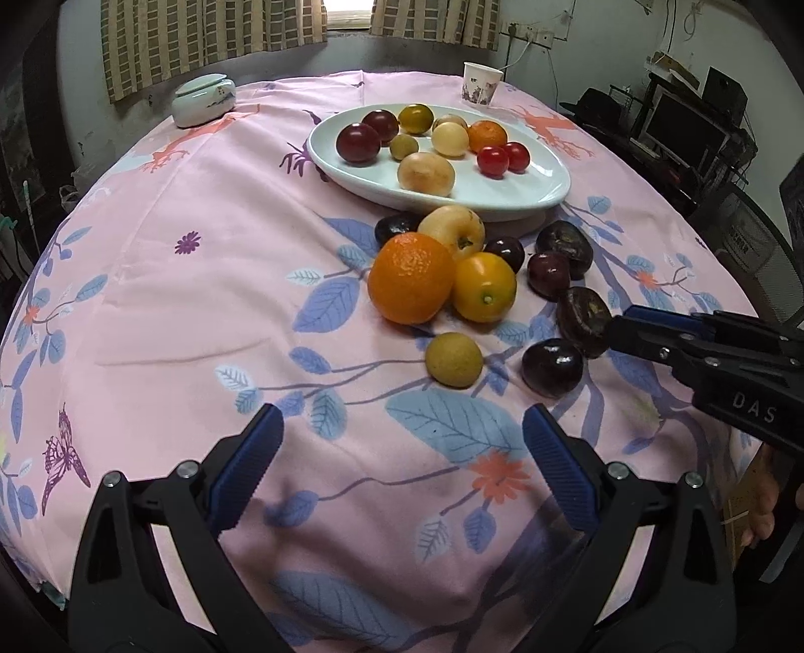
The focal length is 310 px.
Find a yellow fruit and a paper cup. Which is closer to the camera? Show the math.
Yellow fruit: pixel (453, 359), depth ≈ 13.7 cm
Paper cup: pixel (481, 80), depth ≈ 40.4 cm
Depths: 13.7 < 40.4
Closer: yellow fruit
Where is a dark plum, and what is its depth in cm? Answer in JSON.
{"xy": [551, 363], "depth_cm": 13.1}
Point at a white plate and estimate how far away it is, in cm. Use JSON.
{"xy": [481, 189], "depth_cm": 25.5}
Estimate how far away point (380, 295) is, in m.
0.147
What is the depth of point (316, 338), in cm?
15.7
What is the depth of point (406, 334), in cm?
16.3
